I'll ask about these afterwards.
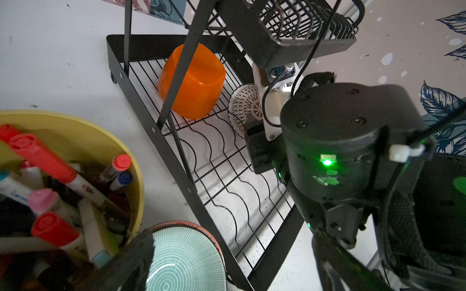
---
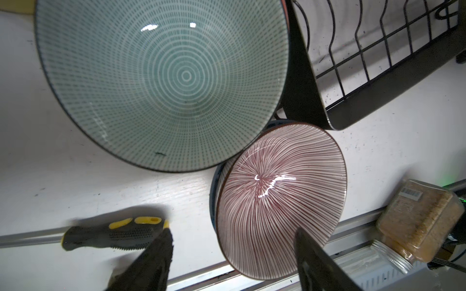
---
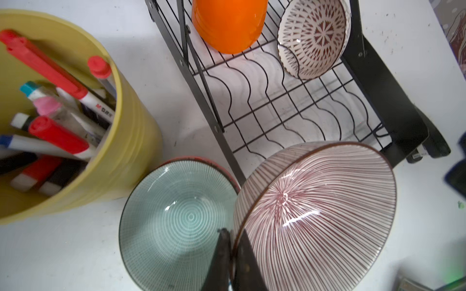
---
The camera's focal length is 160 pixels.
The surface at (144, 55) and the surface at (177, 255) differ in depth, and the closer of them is the surface at (177, 255).
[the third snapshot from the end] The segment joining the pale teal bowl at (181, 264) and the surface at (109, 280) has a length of 6.5 inches.
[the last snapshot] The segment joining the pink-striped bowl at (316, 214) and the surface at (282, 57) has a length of 9.9 inches.
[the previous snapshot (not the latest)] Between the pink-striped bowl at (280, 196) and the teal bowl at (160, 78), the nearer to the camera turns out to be the teal bowl.
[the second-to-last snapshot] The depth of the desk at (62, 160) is 5.6 inches.
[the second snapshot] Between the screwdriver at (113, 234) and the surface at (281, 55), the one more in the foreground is the surface at (281, 55).
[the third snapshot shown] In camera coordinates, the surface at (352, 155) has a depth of 4.2 inches.
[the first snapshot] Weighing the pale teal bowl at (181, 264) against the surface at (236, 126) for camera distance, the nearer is the pale teal bowl at (181, 264).
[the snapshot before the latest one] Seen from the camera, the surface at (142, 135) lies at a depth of 3.7 inches.
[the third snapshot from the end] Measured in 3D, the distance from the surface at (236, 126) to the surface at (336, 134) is 11.6 inches.
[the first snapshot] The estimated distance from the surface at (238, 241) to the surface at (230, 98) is 10.3 inches.
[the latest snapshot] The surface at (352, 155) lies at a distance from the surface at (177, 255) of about 7.3 inches.
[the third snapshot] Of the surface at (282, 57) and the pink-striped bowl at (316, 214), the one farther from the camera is the surface at (282, 57).
